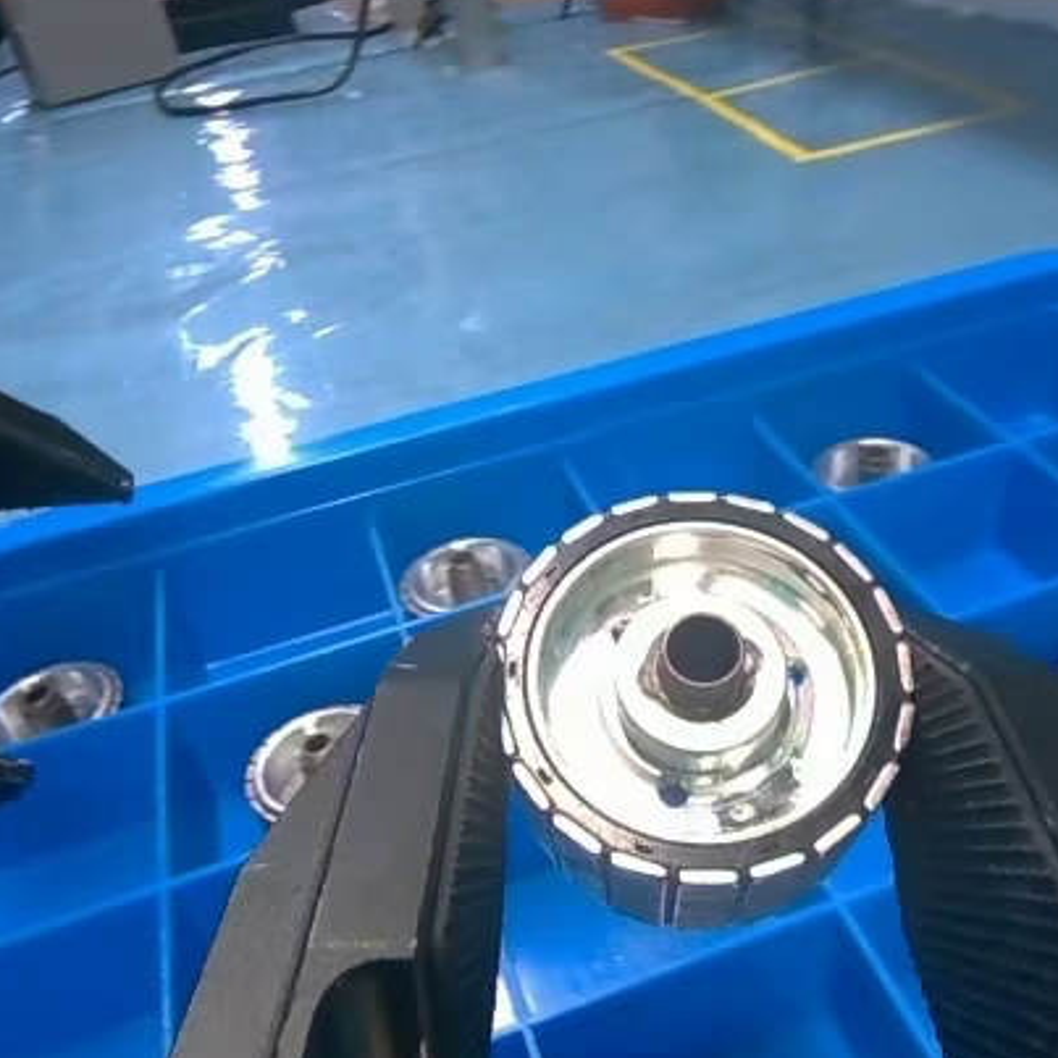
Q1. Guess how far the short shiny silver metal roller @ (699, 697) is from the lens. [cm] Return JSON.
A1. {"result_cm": 8.3}

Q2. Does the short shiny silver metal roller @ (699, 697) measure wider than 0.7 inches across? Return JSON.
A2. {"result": true}

